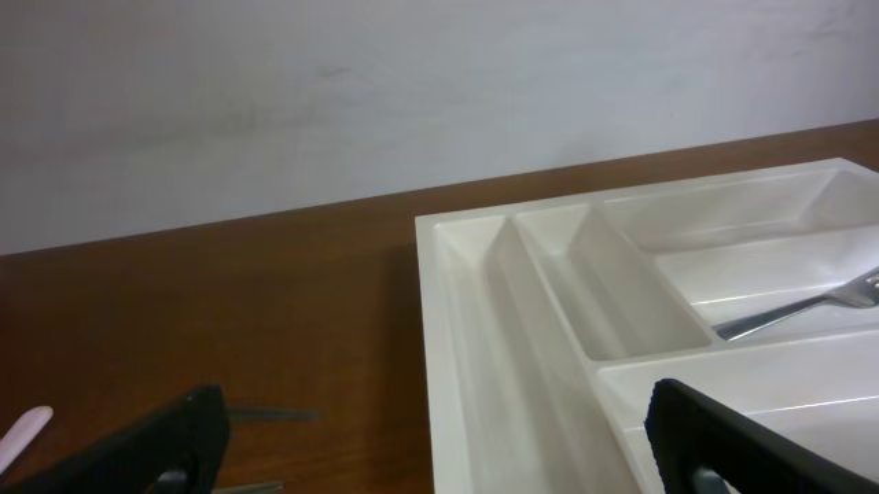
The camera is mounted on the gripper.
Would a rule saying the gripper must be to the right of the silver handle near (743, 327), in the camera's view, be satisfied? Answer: No
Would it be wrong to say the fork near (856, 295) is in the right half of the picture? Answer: No
